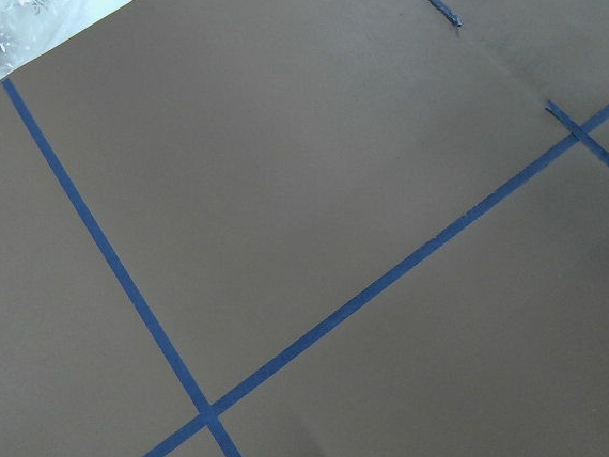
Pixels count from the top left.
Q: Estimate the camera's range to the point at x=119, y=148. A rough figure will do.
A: About 46 centimetres.
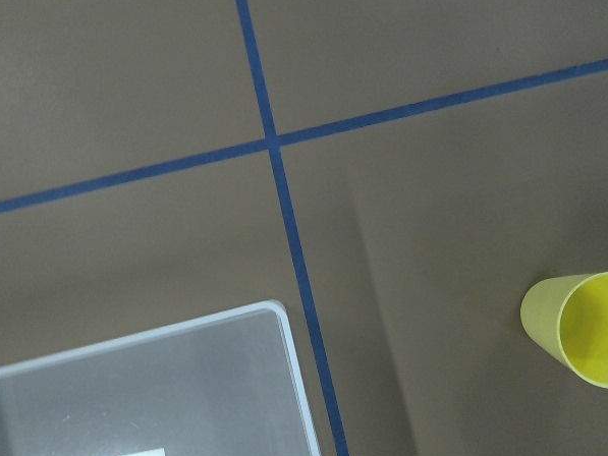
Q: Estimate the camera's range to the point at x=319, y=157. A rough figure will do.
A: About 40 centimetres.
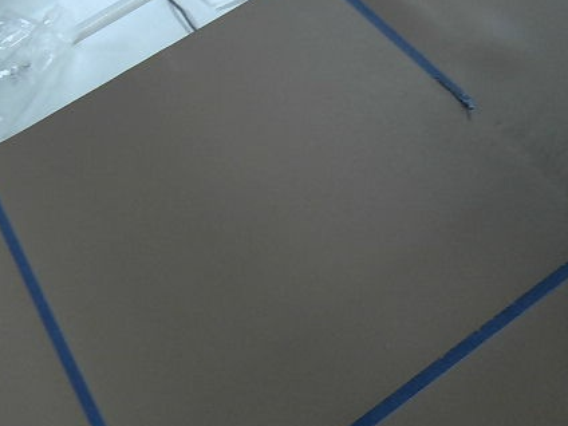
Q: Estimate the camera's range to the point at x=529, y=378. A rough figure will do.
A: About 45 centimetres.
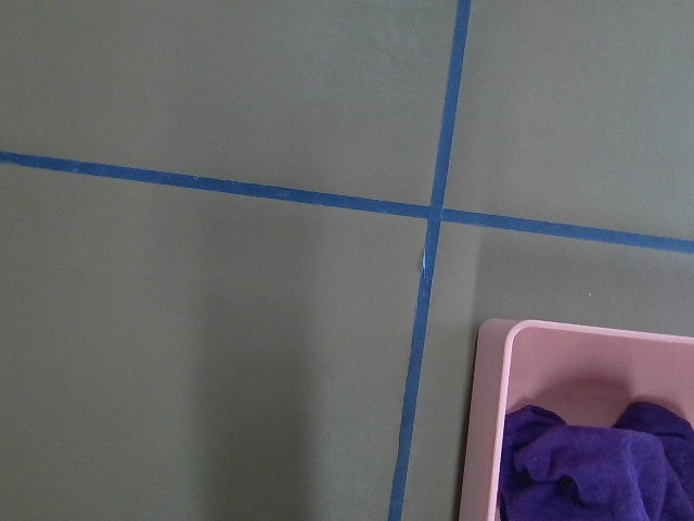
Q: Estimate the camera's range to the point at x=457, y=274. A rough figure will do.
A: About 39 centimetres.
